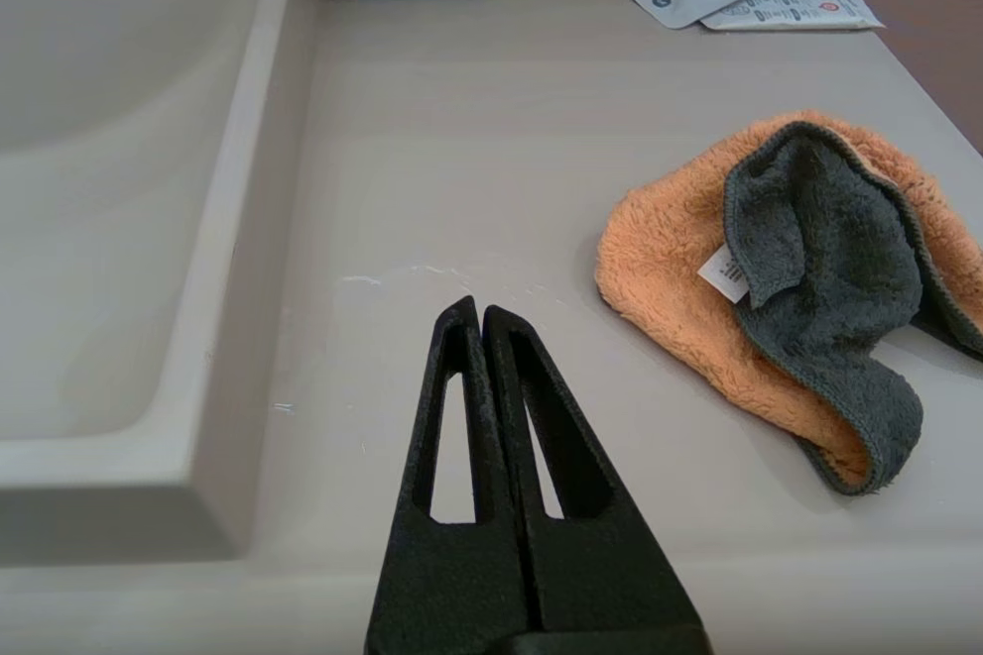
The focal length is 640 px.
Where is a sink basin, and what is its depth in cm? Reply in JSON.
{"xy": [34, 134], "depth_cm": 39.0}
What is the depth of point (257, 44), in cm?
29.7
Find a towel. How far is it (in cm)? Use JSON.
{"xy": [862, 260], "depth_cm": 24.6}
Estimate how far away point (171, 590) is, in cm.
21.1
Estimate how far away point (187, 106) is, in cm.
36.0
